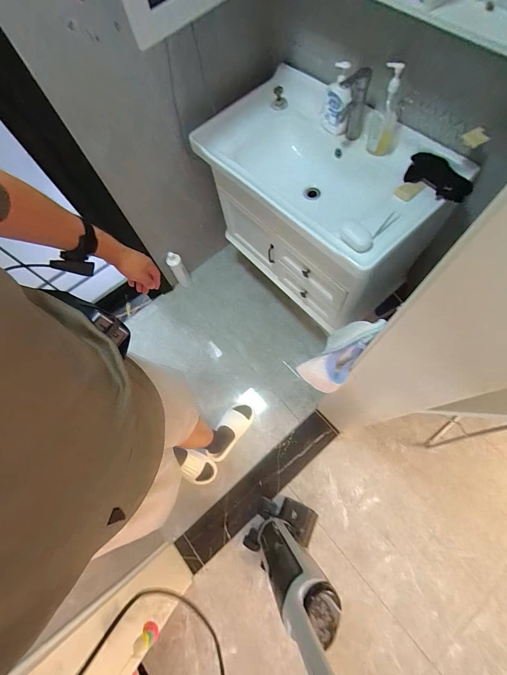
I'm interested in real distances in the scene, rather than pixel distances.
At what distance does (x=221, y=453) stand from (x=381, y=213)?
115.0 centimetres

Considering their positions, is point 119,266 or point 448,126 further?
point 448,126

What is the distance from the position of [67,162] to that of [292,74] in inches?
32.78

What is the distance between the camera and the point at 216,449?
1346 millimetres

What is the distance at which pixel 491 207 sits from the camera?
262 millimetres

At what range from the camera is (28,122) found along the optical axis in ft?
2.99

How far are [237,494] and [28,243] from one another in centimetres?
127.5

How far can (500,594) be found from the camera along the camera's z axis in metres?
1.20

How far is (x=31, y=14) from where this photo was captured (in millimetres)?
769

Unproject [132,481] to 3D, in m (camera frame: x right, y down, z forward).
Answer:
(-0.165, 0.197, 0.401)

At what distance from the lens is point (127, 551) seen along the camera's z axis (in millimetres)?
965

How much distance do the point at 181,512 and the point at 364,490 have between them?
2.753ft

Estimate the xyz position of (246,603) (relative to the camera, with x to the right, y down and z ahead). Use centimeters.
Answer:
(-2.9, 110.9, 122.5)

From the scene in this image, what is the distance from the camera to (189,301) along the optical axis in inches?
67.84

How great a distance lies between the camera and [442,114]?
78.8 cm

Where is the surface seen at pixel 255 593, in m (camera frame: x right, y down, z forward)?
(0.007, 1.074, 1.231)

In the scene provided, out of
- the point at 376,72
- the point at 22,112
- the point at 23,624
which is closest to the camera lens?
the point at 23,624

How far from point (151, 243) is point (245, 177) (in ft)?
2.87

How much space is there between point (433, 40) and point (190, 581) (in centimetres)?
190.8

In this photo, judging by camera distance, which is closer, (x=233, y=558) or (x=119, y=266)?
(x=119, y=266)

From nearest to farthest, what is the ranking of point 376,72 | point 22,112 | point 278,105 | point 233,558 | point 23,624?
point 23,624, point 376,72, point 22,112, point 278,105, point 233,558

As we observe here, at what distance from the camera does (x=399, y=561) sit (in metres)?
1.24

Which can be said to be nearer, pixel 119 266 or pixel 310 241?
pixel 119 266
